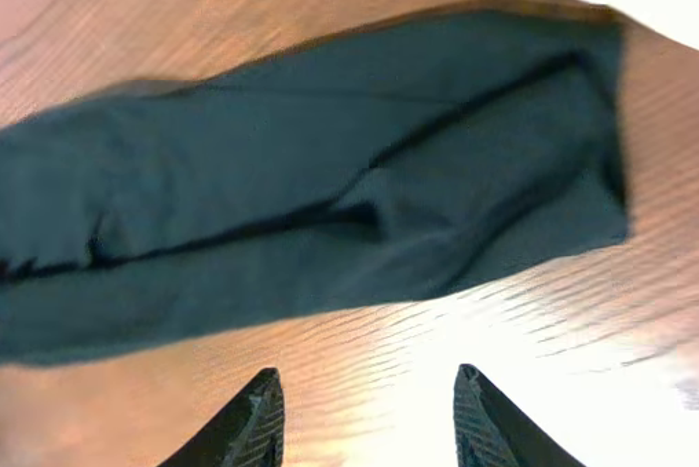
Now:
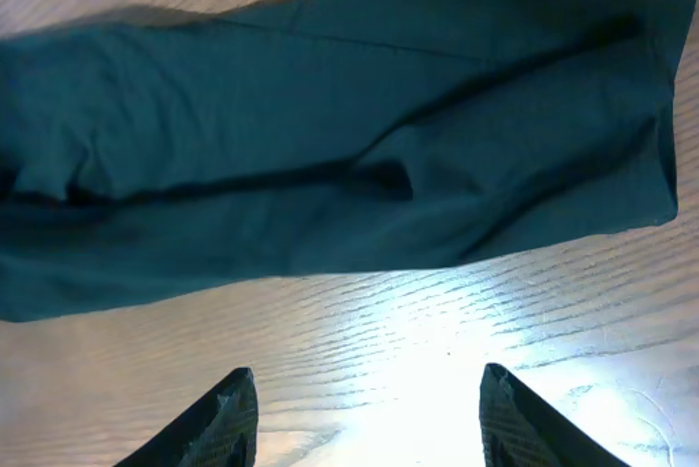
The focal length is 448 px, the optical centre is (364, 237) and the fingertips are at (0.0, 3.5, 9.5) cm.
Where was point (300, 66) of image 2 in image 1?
[279, 119]
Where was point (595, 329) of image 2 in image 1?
[578, 349]
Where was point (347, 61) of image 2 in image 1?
[319, 111]
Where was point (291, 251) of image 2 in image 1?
[288, 294]
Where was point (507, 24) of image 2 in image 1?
[459, 66]
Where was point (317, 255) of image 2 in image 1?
[313, 297]
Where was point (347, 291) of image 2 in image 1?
[342, 322]
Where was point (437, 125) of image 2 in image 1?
[400, 165]
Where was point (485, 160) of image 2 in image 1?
[448, 195]
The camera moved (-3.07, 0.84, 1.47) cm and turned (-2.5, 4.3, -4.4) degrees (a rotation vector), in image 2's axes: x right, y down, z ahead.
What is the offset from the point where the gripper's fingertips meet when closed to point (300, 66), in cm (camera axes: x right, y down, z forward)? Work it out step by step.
Same point in image 1: (279, 119)
Lens distortion: small
Without the rotation = (279, 119) rotated by (2.5, -4.3, 4.4) degrees = (253, 88)
Disparity in x = 253 − 300 = -47 px
Pixels from centre = 253 − 364 = -111 px
Depth = (focal length × move right − pixels from centre × move ahead) / disparity = (448 × (-3.07) − (-111) × 1.47) / (-47) = (-1375.36 − (-163.17)) / (-47) = -1212.19 / (-47) = 25.8 cm
Right of the camera = (x − centre x) × depth / focal length = (300 − 364) × 25.8 / 448 = -3.7 cm
Down from the camera = (y − centre y) × depth / focal length = (66 − 237) × 25.8 / 448 = -9.8 cm
Offset = (right, down, depth) − fingertips = (-3.7, -9.8, 25.8) − (0.0, 3.5, 9.5) = (-3.7, -13.3, 16.3) cm
Would the fingertips close on that exact spot? no
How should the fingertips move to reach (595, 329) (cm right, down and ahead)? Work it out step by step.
Same point in image 1: (578, 349)
Lens distortion: small
Without the rotation = (578, 349) rotated by (2.5, -4.3, 4.4) degrees = (528, 339)
Disparity in x = 528 − 595 = -67 px
Pixels from centre = 528 − 364 = 164 px
Depth = (focal length × move right − pixels from centre × move ahead) / disparity = (448 × (-3.07) − 164 × 1.47) / (-67) = (-1375.36 − 241.08) / (-67) = -1616.44 / (-67) = 24.1 cm
Right of the camera = (x − centre x) × depth / focal length = (595 − 364) × 24.1 / 448 = 12.4 cm
Down from the camera = (y − centre y) × depth / focal length = (329 − 237) × 24.1 / 448 = 4.9 cm
Offset = (right, down, depth) − fingertips = (12.4, 4.9, 24.1) − (0.0, 3.5, 9.5) = (12.4, 1.4, 14.6) cm
Would the fingertips close on that exact spot? no
